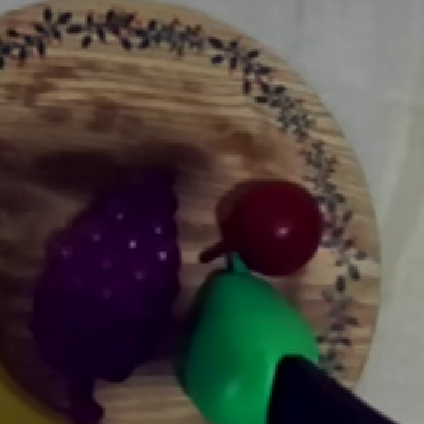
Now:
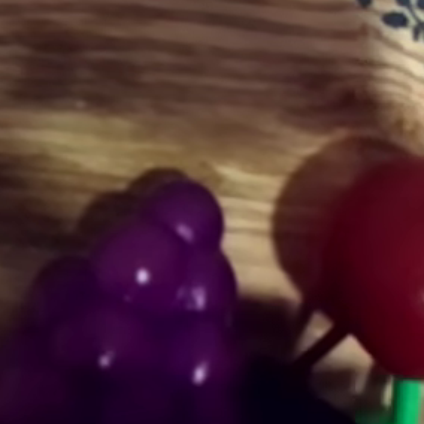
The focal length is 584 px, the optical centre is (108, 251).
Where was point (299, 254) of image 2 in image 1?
[211, 204]
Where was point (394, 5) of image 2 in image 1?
[261, 92]
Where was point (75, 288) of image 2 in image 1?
[111, 193]
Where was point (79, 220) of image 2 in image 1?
[112, 182]
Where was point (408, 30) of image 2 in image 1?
[267, 104]
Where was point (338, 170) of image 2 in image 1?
[231, 167]
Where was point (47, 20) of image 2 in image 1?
[103, 95]
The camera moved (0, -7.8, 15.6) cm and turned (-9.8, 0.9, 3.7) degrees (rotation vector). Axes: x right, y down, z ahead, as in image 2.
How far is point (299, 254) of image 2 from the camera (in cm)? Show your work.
In image 1: (211, 204)
Lens distortion: too large to triangulate
Depth by eye ≈ 13.3 cm
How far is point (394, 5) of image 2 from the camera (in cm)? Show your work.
In image 1: (261, 92)
Lens distortion: too large to triangulate
Depth by eye ≈ 11.8 cm
